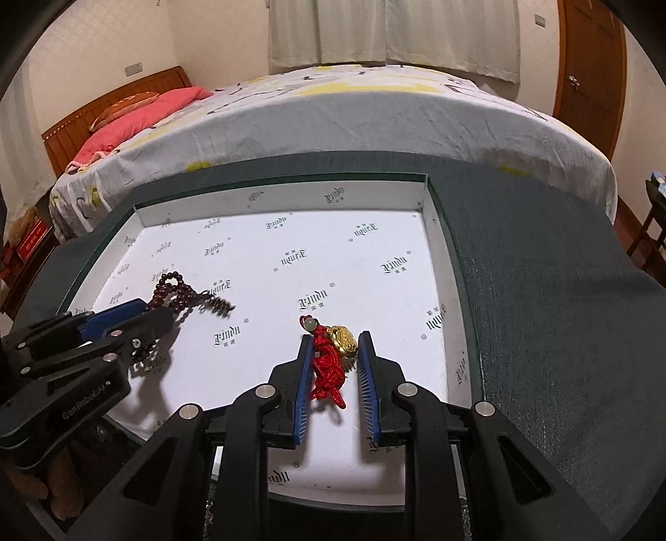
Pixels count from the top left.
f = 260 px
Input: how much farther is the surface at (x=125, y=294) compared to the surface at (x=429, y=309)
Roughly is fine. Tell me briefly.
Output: Approximately 0.04 metres.
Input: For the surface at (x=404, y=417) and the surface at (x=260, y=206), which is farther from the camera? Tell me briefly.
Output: The surface at (x=260, y=206), it's more distant.
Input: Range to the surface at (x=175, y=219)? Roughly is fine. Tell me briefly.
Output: 0.24 metres or so.
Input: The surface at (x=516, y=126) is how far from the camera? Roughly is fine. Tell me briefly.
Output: Depth: 0.26 metres.
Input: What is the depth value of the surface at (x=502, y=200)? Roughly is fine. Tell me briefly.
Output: Somewhere near 0.23 metres.
